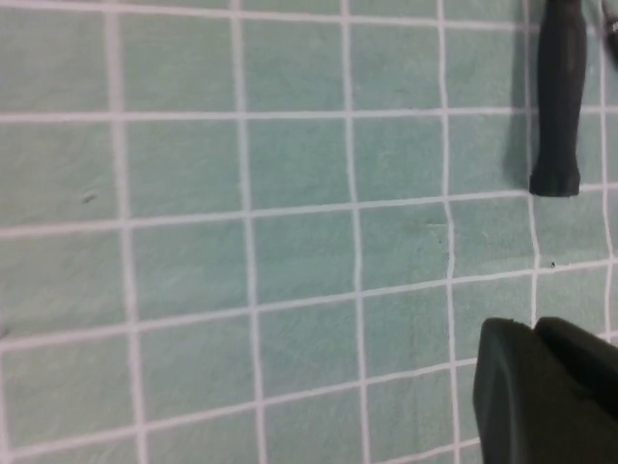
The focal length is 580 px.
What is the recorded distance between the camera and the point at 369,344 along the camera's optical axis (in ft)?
0.894

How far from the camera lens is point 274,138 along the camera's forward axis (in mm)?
252

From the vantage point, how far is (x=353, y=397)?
0.271 meters

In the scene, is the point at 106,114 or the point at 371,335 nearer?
the point at 106,114

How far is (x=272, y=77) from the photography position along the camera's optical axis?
0.250 metres

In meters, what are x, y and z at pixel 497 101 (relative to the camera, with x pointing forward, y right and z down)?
(0.286, 0.093, -0.069)

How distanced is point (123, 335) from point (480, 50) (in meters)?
0.208

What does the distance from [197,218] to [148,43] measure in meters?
0.072

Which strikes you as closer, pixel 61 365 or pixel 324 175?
pixel 61 365

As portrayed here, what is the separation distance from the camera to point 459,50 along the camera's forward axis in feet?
0.912

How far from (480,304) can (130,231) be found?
0.170m

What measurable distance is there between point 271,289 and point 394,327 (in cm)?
6.3

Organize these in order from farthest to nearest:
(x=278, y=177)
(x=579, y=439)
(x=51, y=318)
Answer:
(x=278, y=177)
(x=51, y=318)
(x=579, y=439)

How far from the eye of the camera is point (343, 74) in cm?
26.1

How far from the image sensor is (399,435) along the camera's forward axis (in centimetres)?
28.1

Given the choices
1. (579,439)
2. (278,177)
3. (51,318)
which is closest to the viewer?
(579,439)

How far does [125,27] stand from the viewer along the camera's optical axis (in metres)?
0.230

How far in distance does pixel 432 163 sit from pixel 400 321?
0.076 meters

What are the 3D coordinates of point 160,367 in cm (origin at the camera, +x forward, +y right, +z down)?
(24.1, -5.9, 5.0)

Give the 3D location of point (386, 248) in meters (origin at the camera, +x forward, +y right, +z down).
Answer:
(0.272, 0.038, 0.002)

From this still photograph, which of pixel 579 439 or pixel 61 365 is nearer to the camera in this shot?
pixel 579 439

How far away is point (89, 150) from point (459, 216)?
0.169 metres

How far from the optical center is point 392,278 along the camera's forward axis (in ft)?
0.900
